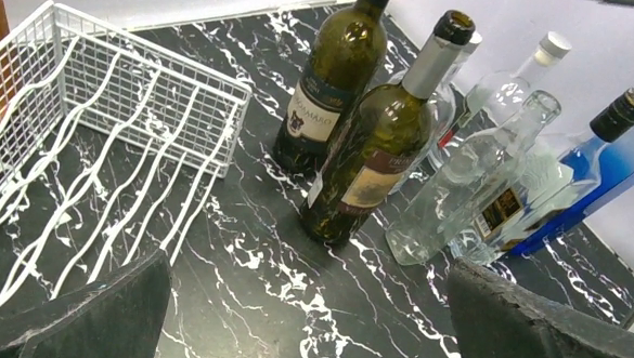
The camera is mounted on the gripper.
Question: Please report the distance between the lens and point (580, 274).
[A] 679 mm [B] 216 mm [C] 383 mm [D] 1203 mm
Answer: A

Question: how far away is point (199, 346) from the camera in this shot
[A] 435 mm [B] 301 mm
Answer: A

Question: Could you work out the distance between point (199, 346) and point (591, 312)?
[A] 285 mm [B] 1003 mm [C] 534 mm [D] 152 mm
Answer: C

